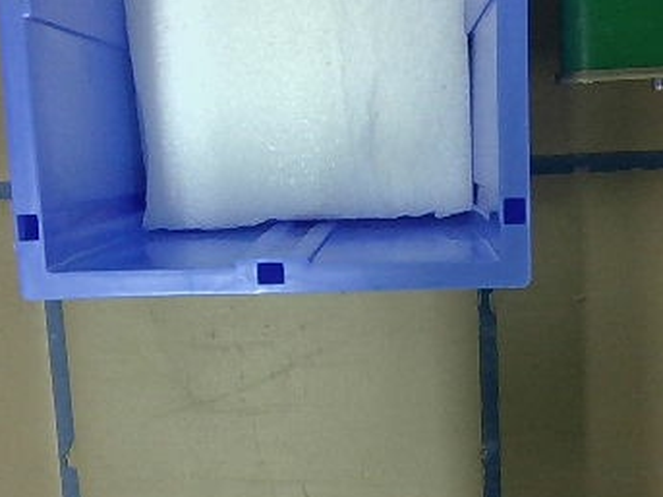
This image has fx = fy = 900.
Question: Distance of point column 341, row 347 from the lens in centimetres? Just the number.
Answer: 49.3

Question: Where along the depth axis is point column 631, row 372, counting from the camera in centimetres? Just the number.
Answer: 48.3

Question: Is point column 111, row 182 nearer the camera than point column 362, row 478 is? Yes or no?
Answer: yes

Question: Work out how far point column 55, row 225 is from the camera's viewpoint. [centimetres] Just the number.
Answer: 36.5

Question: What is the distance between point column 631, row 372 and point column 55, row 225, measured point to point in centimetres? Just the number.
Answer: 30.8

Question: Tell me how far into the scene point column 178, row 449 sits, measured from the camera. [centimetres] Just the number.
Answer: 50.7

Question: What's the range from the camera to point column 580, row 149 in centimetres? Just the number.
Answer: 47.1

